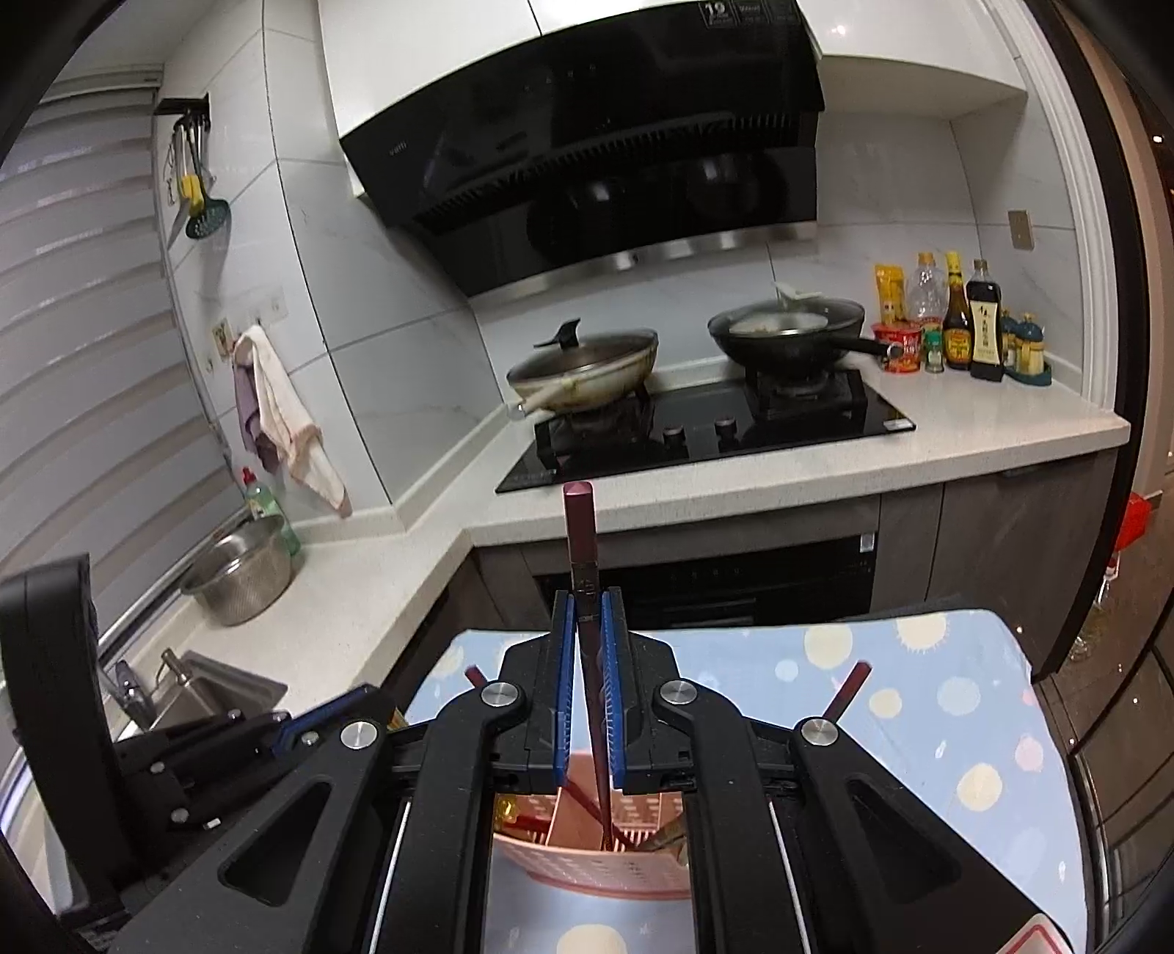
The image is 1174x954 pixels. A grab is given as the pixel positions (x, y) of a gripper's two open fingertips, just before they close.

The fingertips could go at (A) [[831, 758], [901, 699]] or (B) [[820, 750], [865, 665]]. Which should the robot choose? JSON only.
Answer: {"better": "B", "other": "slips"}

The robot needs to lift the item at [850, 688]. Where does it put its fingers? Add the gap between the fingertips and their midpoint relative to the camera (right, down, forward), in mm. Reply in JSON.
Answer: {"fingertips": [[827, 689], [864, 724]], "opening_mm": 30, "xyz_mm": [130, 108, 187]}

